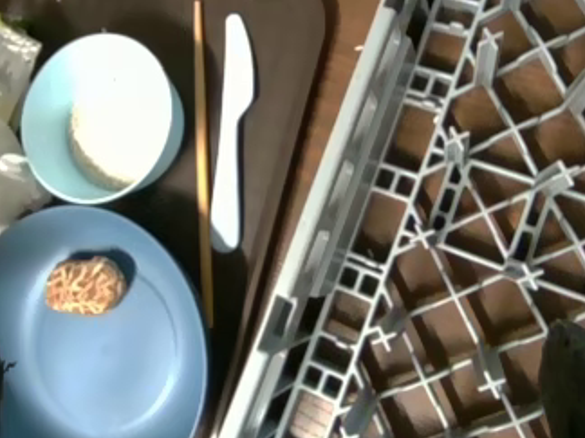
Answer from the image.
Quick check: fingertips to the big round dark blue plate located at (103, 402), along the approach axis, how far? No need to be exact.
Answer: 24 centimeters
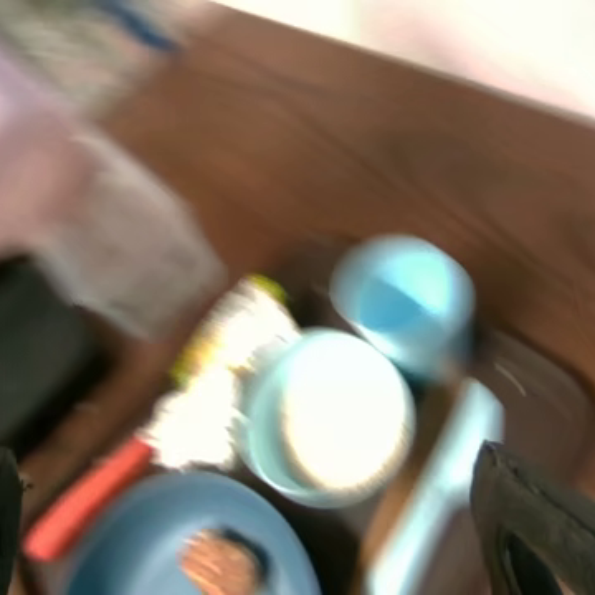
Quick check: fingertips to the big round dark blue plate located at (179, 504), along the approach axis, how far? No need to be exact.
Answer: 23 centimeters
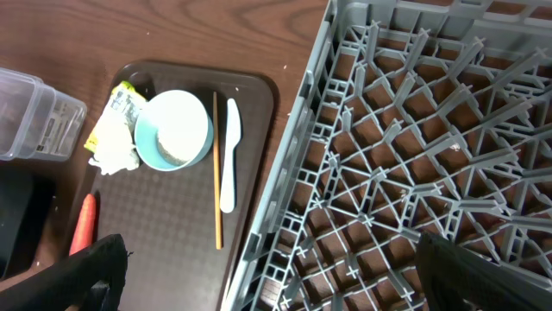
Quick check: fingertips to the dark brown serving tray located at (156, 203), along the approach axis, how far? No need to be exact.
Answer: 30 centimeters
